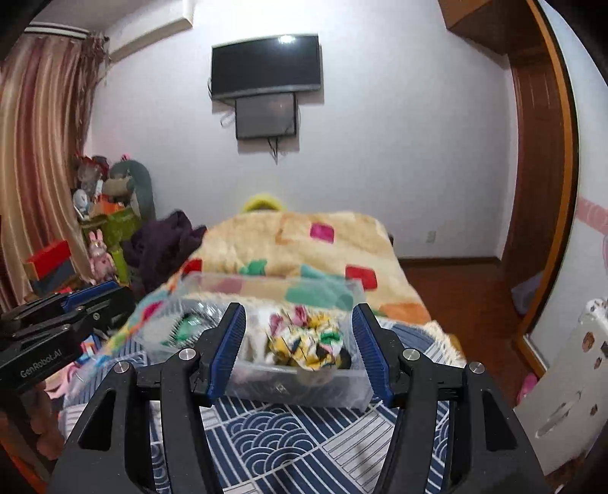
distance from camera to the yellow patterned scrunchie at (307, 342) (centimetres)	17.7
depth to the surface at (331, 400) (centimetres)	20.1
closer one (the surface at (355, 68), the surface at (439, 285))	surface at (355, 68)
the surface at (207, 200) depth from viewpoint (centimetres)	157.8
the surface at (426, 327) z distance from camera (centimetres)	32.6
distance from camera to the surface at (378, 62) (centimetres)	112.0
